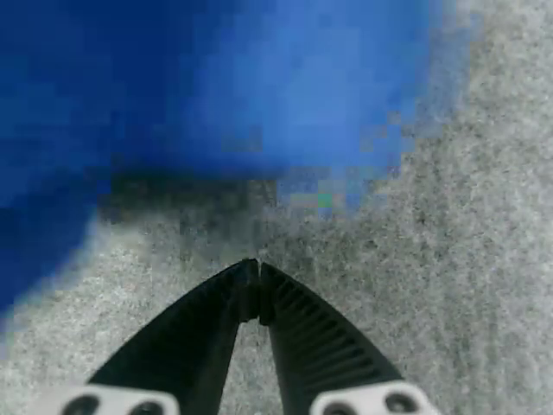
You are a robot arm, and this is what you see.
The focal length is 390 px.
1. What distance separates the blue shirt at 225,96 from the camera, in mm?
142 mm
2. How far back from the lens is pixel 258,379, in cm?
13.2 cm
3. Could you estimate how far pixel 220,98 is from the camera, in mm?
142 mm
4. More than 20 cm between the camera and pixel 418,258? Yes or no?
no
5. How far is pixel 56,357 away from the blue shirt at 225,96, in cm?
10.9 cm
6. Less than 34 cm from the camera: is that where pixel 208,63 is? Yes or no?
yes
